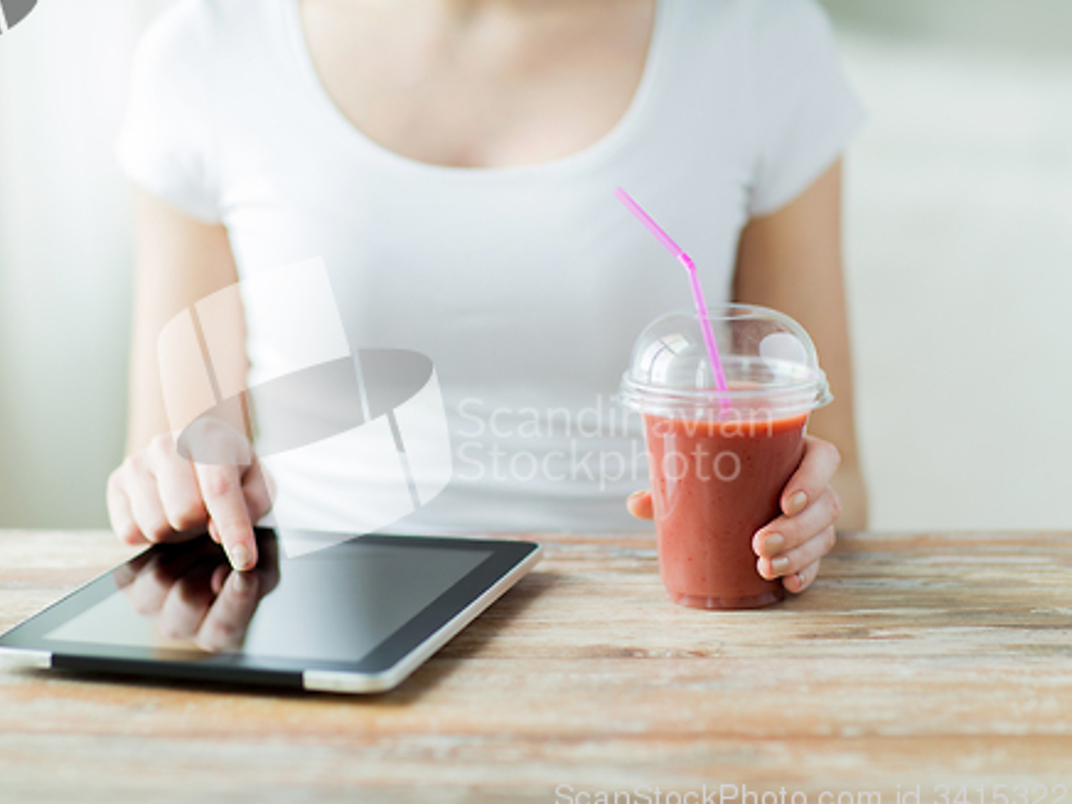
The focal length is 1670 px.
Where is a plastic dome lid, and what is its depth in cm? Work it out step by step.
Location: (746, 365)
Edges: (625, 372), (817, 362)
Size in the image = √((817 − 625)² + (372 − 362)²) = 192 px
Physical size ≈ 9.2 cm
Depth = focal length × physical size ÷ size in the image = 1670 × 9.2 ÷ 192 = 80.0 cm
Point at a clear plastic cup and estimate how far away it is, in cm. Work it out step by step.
Location: (721, 443)
Edges: (709, 606), (733, 306)
Size in the image = √((733 − 709)² + (606 − 306)²) = 301 px
Physical size ≈ 14.3 cm
Depth = focal length × physical size ÷ size in the image = 1670 × 14.3 ÷ 301 = 79.3 cm
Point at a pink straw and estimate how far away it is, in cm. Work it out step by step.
Location: (692, 281)
Edges: (620, 188), (726, 404)
Size in the image = √((726 − 620)² + (404 − 188)²) = 241 px
Physical size ≈ 11.5 cm
Depth = focal length × physical size ÷ size in the image = 1670 × 11.5 ÷ 241 = 79.7 cm
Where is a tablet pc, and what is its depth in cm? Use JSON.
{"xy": [276, 613], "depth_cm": 76.3}
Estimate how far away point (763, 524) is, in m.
0.801
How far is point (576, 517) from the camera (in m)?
1.148
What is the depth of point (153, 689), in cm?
71.1
